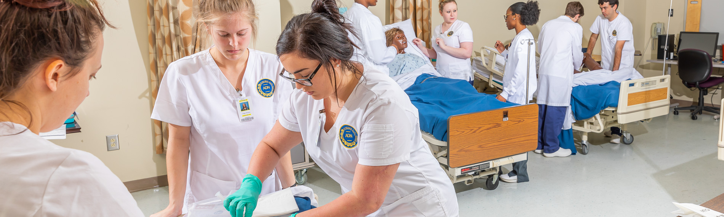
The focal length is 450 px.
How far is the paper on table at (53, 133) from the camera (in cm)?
226.4
